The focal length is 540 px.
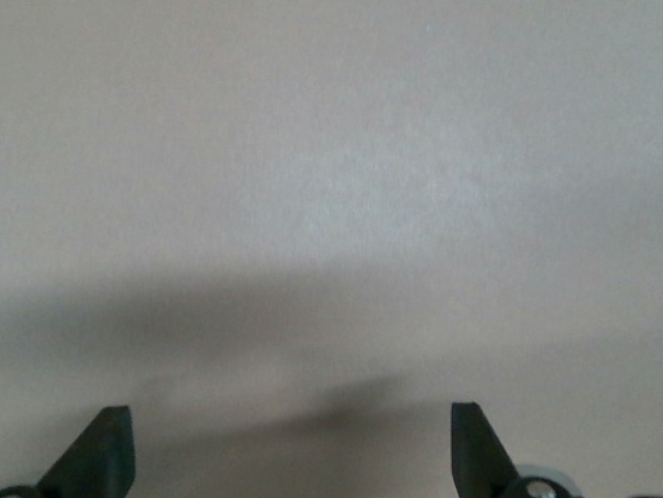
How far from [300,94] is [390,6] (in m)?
0.05

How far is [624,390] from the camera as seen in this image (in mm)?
211

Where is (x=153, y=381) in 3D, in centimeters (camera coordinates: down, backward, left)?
(4.8, -20.0, 6.5)

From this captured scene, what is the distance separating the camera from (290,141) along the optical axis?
0.20 metres

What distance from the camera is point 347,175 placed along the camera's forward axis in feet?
0.66

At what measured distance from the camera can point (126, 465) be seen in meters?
0.15

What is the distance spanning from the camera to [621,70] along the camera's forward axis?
207 mm

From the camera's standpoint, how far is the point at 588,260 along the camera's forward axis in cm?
20.9

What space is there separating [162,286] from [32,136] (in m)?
0.07

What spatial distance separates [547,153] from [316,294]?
0.340ft

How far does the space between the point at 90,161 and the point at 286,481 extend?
138mm

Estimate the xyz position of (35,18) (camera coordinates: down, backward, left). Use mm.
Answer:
(-84, -191, 108)

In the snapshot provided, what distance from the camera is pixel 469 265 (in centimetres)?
20.6

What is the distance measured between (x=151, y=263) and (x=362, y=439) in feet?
0.33

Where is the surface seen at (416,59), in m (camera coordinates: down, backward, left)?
(-0.072, -0.201, -0.032)

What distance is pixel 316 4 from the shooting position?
198 millimetres

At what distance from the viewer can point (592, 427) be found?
21.1 centimetres

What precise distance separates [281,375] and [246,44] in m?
0.12
